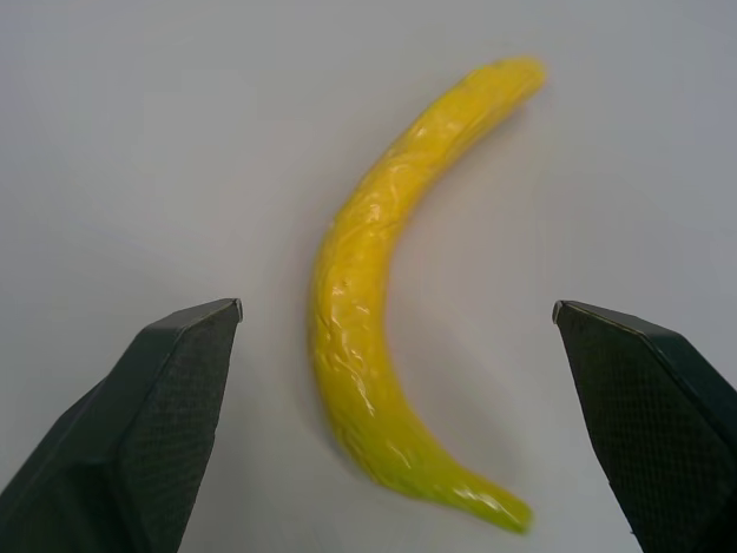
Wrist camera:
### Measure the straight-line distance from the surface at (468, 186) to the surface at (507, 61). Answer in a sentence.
Measured in 3D, the distance from the surface at (468, 186) to the surface at (507, 61) is 4.3 centimetres.

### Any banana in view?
yes

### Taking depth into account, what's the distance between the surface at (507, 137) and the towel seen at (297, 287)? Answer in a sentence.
I can't spot any towel.

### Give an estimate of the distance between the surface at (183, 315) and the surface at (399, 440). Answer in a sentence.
Measured point to point, the surface at (183, 315) and the surface at (399, 440) are 6.1 centimetres apart.

